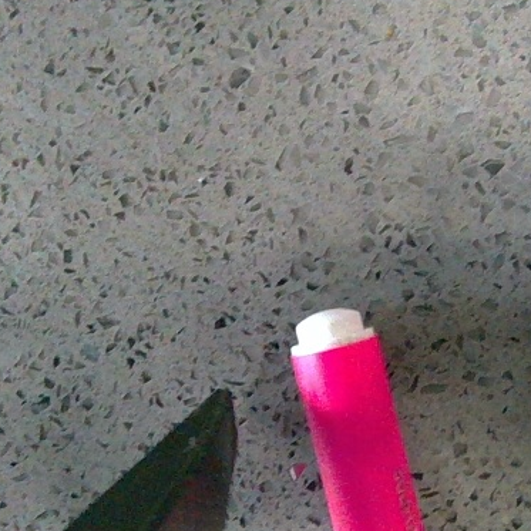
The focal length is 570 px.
### Which way is the pink pen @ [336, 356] from the fingertips, left or right, and how far? [centimetres]
0.9 cm to the left.

### Vertically, in the gripper's view, how far is the pink pen from the jaws' center line? [centimetres]
1.6 cm up.

